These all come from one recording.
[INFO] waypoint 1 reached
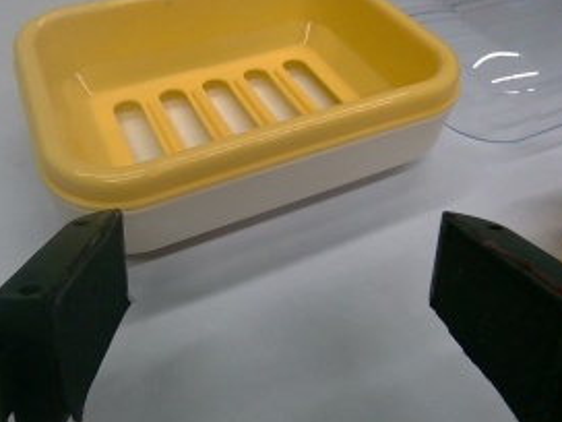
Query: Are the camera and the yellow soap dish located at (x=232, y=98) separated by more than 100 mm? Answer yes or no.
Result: Yes.
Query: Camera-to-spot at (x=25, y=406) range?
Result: It's about 62 mm away.
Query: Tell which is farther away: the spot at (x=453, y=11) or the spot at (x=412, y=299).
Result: The spot at (x=453, y=11) is deeper.
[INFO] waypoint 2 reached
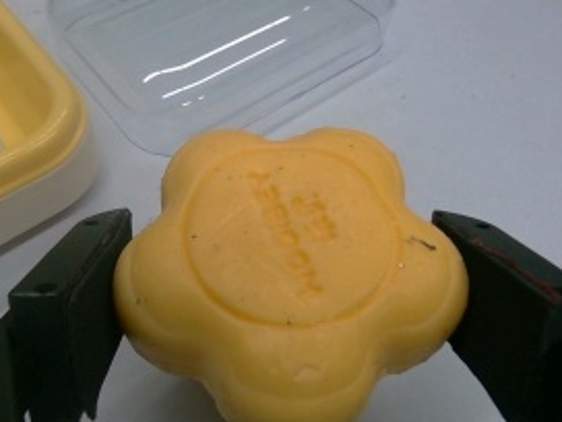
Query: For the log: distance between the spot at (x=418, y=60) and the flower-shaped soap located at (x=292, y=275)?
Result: I'd say 166 mm.
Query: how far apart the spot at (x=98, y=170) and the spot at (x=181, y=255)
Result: roughly 102 mm
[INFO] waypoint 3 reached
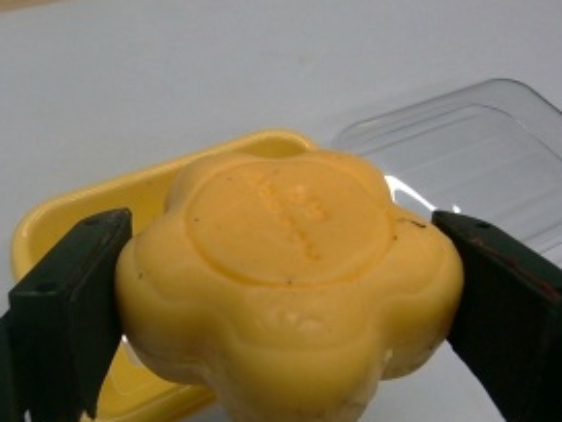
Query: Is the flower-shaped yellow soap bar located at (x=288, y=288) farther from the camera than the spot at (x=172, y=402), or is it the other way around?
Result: The farther one is the spot at (x=172, y=402).
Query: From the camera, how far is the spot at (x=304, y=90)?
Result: About 273 mm from the camera.
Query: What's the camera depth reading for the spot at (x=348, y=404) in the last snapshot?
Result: That's 64 mm.
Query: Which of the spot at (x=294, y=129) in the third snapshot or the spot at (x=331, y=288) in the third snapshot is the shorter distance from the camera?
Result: It looks like the spot at (x=331, y=288) in the third snapshot is nearer.
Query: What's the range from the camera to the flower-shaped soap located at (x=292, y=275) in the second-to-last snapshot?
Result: Looks like 67 mm.
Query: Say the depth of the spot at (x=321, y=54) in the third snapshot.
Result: Its depth is about 296 mm.
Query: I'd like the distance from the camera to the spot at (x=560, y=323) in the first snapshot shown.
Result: 69 mm, roughly.
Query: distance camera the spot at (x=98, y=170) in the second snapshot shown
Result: About 154 mm from the camera.
